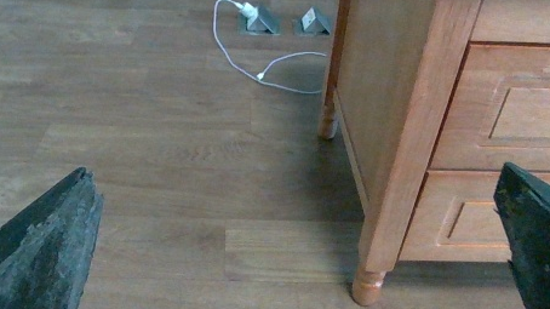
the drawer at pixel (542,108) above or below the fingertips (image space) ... Above.
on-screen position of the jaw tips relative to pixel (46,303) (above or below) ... Above.
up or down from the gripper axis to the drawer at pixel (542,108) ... Down.
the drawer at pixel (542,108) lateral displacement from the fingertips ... Right: 27.5 centimeters.
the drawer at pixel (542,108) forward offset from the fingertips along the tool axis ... 30.9 centimeters.
